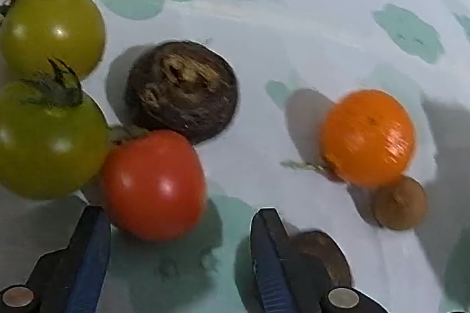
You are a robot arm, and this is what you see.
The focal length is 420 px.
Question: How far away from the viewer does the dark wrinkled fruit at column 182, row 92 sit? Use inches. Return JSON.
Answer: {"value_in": 5}

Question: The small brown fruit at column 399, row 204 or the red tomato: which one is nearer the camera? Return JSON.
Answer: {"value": "red tomato"}

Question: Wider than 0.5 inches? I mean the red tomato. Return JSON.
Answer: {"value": true}

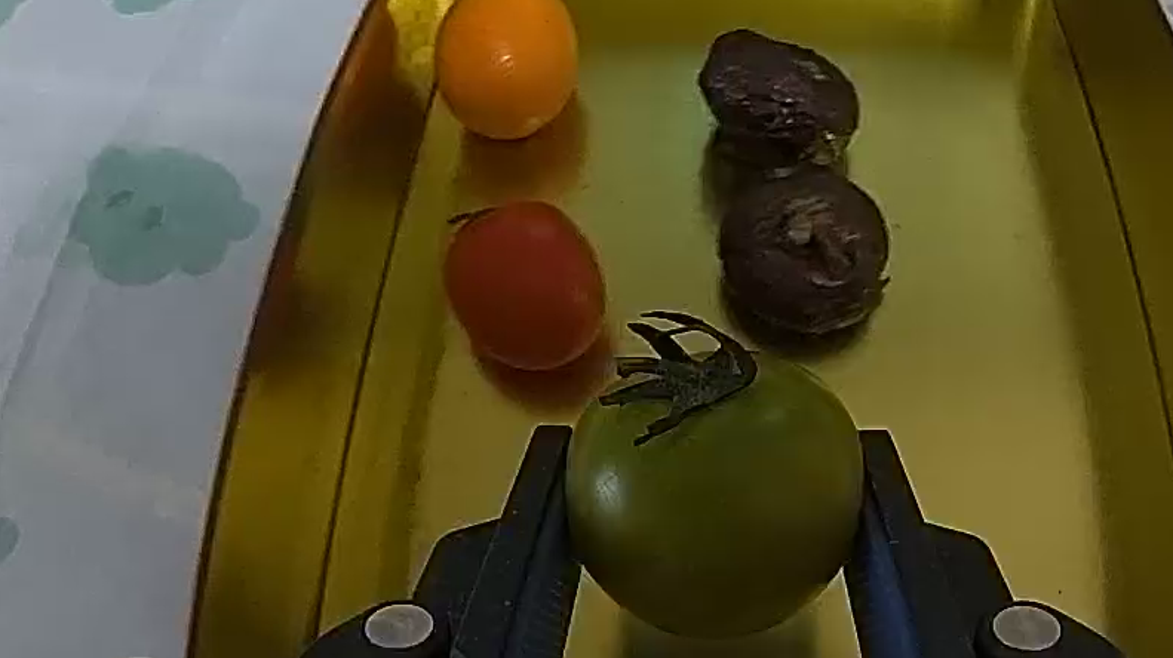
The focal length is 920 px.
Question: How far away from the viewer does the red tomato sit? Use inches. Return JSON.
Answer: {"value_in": 7}

